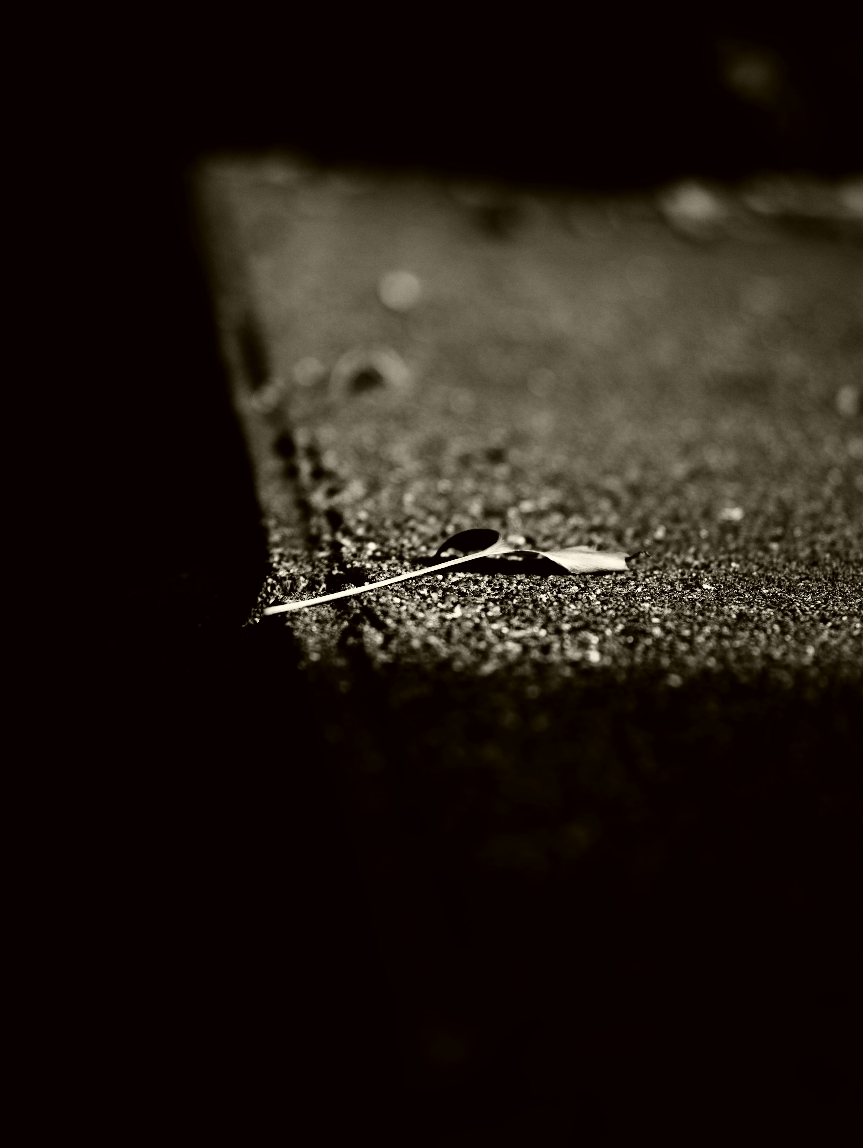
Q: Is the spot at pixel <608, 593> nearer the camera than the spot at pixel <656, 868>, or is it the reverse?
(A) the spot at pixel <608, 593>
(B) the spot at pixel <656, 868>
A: B
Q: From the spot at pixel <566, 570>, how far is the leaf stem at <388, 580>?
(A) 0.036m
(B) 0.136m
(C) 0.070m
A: A
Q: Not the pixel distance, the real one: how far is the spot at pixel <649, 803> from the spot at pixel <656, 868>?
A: 0.011m
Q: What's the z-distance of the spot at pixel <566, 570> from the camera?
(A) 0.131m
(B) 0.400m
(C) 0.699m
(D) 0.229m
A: D
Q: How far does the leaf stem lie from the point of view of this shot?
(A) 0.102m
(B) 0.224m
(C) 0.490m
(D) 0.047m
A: B
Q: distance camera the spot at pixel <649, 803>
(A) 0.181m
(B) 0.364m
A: A
